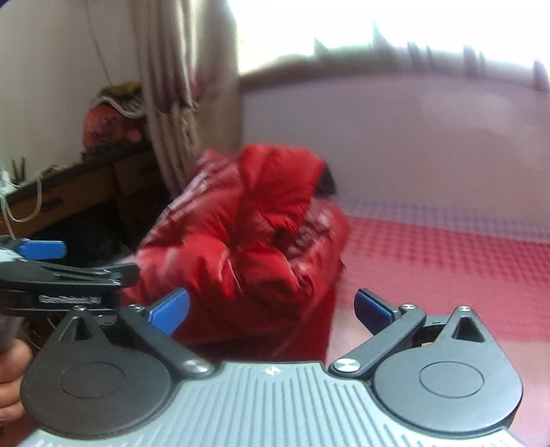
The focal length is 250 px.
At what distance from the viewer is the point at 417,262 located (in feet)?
1.289

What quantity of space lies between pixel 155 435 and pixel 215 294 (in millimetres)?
154

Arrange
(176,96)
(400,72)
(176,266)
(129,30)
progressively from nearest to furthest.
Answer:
(176,266) < (400,72) < (176,96) < (129,30)

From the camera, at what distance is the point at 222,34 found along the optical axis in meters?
0.657

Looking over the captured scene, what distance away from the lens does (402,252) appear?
431 millimetres

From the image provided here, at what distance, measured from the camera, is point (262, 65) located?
680 millimetres

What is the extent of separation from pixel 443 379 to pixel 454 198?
1.950 feet

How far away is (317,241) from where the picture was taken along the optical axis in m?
0.228

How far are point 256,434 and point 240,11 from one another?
1.018 m

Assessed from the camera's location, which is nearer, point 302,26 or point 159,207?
point 302,26

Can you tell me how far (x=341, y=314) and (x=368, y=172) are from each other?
0.418 m

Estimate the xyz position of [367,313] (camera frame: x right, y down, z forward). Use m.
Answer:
(0.045, 0.040, 0.111)

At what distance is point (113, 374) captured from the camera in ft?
0.149

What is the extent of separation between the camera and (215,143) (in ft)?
2.607

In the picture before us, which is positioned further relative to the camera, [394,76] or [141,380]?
[394,76]

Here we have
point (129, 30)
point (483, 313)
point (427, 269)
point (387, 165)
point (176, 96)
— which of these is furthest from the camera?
point (129, 30)

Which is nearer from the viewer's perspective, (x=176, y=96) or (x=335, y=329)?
(x=335, y=329)

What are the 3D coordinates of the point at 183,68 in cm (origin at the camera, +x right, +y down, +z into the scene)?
(-27.1, -49.1, 65.0)

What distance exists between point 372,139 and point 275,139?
0.305 meters

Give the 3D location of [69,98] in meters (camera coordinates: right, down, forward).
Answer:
(-1.143, -0.734, 0.977)

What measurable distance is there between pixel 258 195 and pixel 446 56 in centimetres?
53.7

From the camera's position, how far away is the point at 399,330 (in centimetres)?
7.2

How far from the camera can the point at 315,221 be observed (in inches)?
9.81
